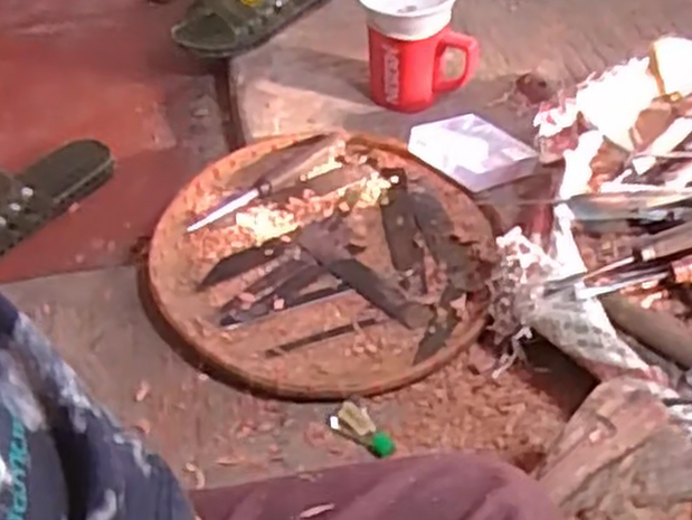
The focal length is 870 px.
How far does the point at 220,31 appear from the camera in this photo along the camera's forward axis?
3.274ft

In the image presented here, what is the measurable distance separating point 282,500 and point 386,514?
5.0cm

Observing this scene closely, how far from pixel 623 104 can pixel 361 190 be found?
0.24 m

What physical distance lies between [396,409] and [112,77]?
61.8cm

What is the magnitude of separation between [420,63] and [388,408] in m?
0.37

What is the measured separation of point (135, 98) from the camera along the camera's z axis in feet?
3.30

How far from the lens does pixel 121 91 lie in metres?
1.02

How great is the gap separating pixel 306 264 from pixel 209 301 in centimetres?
8.9

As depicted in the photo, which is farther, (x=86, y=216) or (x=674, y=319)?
(x=86, y=216)

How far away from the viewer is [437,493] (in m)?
0.39

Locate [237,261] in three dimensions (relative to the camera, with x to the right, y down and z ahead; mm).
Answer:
(-93, 0, 740)

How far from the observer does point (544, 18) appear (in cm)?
102.9

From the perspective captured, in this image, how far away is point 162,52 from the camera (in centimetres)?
106.1

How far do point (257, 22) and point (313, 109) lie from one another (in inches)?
6.36

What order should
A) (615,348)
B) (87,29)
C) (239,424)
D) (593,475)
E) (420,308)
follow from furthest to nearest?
(87,29) → (420,308) → (239,424) → (615,348) → (593,475)

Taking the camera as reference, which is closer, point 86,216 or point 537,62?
point 86,216

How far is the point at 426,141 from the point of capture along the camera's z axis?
808mm

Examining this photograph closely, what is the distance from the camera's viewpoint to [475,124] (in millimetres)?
840

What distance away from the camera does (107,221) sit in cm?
84.3

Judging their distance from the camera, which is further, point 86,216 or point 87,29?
point 87,29

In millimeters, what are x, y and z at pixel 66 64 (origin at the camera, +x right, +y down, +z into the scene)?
(-351, -246, 1071)

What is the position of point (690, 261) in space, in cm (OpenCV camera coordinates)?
(23.3, 0.0, 60.5)

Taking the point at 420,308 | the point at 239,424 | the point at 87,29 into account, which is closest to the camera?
the point at 239,424
